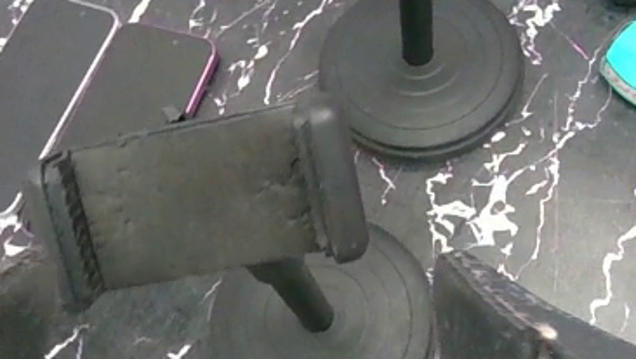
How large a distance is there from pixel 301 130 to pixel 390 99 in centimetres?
25.2

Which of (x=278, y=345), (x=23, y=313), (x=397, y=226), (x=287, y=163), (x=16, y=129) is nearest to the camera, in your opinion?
(x=23, y=313)

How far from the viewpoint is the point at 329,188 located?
0.159 meters

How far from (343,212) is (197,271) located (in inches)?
1.63

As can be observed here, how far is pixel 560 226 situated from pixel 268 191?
25.0 cm

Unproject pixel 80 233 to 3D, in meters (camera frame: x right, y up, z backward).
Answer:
(-0.055, -0.013, -0.172)

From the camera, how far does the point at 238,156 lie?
0.171 m

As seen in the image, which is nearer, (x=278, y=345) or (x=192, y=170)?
(x=192, y=170)

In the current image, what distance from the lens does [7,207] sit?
43.1 cm

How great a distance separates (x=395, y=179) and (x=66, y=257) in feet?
0.847

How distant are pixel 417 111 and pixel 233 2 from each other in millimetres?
148

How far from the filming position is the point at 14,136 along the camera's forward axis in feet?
1.465

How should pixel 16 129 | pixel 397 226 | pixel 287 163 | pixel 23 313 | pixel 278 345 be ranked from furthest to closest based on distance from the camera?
pixel 16 129 > pixel 397 226 > pixel 278 345 > pixel 287 163 > pixel 23 313

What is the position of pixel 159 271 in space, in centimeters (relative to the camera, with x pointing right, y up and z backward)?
(-3.8, -2.2, -17.8)

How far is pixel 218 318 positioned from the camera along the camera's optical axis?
0.384 m

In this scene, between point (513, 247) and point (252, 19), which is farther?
point (252, 19)

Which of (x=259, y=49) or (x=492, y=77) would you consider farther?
(x=259, y=49)

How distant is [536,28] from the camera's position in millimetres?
430

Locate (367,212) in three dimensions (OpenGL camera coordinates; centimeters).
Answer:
(2.5, -1.8, -40.1)

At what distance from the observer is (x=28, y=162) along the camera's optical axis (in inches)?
17.20

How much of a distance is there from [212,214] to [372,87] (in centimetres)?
24.9

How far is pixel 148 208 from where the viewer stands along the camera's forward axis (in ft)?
0.570

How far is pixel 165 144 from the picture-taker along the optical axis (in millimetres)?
171
